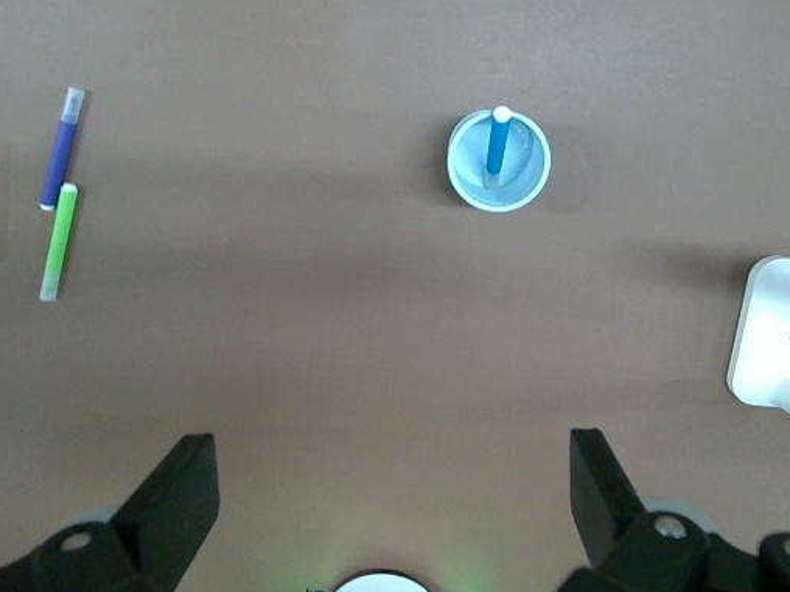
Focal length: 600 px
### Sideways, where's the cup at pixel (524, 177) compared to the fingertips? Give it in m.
0.103 m to the right

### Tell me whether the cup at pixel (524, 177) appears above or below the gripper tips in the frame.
above

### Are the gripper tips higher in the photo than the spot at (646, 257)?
no

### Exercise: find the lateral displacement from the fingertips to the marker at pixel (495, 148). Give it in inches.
2.9 in to the right

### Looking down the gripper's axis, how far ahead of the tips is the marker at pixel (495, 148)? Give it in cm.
about 42.0 cm

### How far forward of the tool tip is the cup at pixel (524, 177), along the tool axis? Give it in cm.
about 43.2 cm

